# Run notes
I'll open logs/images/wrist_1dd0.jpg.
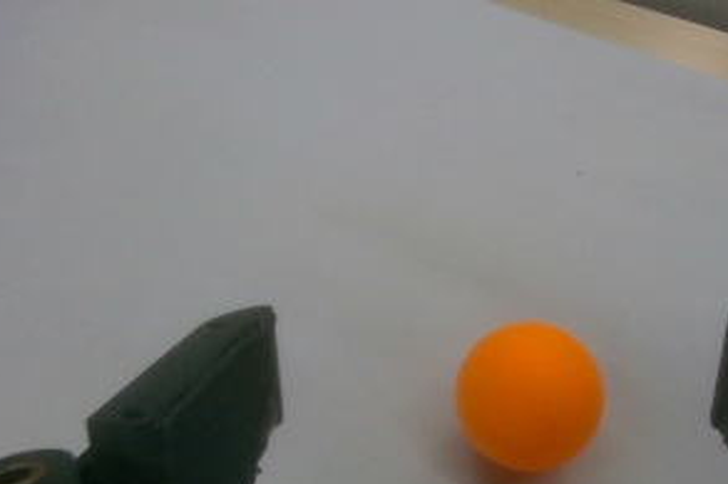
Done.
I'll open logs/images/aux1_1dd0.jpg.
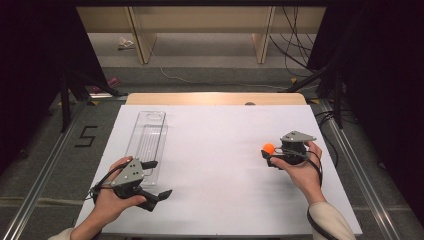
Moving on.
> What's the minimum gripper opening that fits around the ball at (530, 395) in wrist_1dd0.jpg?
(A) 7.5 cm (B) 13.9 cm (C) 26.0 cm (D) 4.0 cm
(D)
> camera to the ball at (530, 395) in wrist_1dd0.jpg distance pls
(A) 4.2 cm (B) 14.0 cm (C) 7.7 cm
(B)
